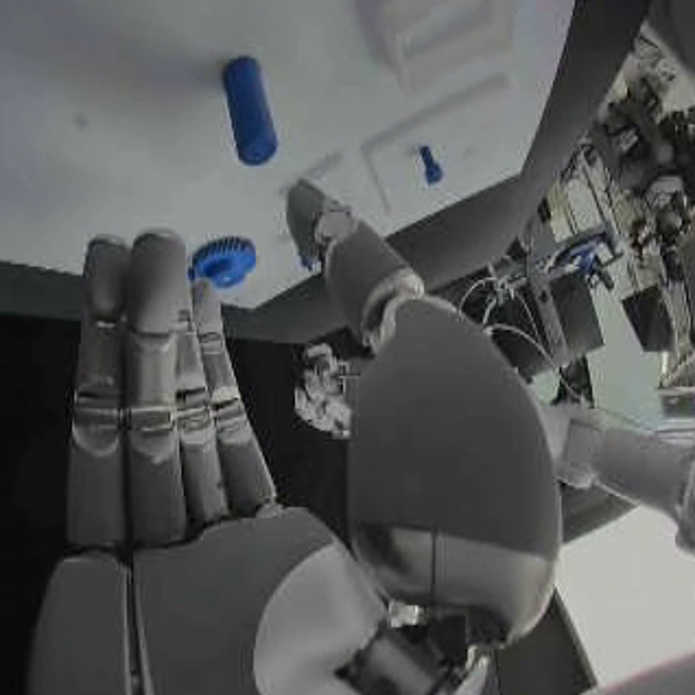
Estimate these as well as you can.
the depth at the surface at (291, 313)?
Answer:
20.7 inches
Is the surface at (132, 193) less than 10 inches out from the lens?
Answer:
yes
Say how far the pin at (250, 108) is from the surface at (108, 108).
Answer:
2.8 inches
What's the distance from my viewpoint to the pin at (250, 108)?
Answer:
3.6 inches
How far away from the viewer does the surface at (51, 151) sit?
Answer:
3.1 inches
